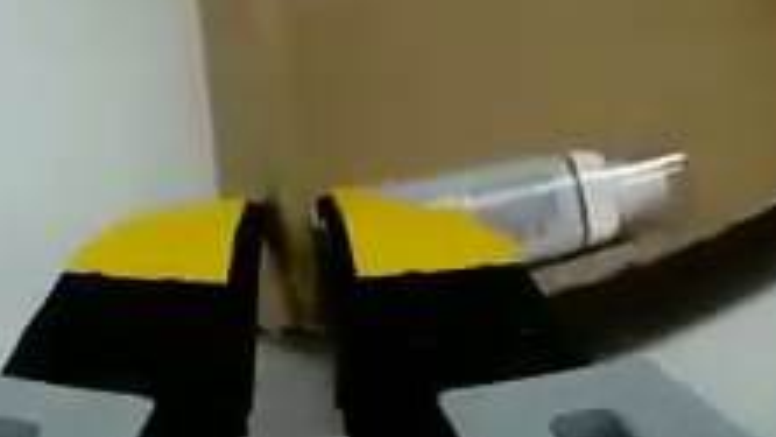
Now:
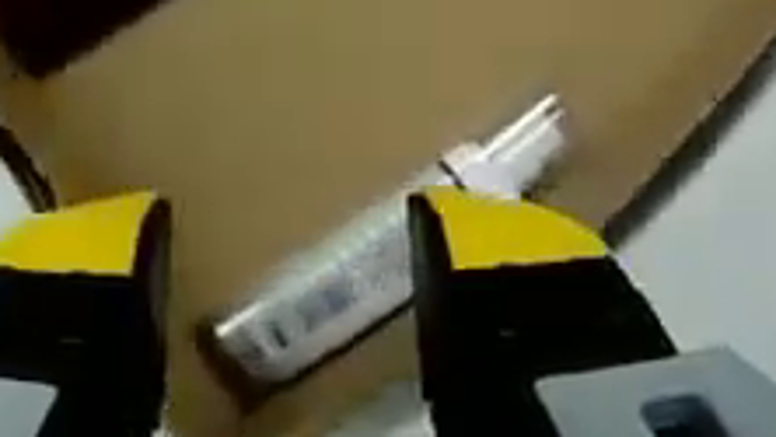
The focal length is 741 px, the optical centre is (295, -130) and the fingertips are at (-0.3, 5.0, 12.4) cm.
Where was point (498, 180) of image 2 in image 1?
[605, 202]
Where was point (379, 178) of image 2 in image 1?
[508, 146]
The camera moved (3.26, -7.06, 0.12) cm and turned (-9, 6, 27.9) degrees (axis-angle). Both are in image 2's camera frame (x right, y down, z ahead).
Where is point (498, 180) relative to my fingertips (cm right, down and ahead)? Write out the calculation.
In image 1: (605, 202)
Lens distortion: significant, but it mostly cancels in the depth
Without the rotation = (605, 202) rotated by (9, -6, -27.9) degrees = (591, -84)
Parallax in y = -84 - 180 = -264 px
Pixels from centre = -84 - (-130) = 46 px
Depth = (focal length × move down - pixels from centre × move ahead) / parallax = (741 × (-7.06) - 46 × 0.12) / (-264) = (-5231.46 - 5.52) / (-264) = -5236.98 / (-264) = 19.8 cm
Right of the camera ≈ 5.9 cm
Down from the camera ≈ 9.1 cm
Offset = (right, down, depth) - fingertips = (5.9, 9.1, 19.8) - (-0.3, 5.0, 12.4) = (6.2, 4.1, 7.4) cm
Between the fingers? no
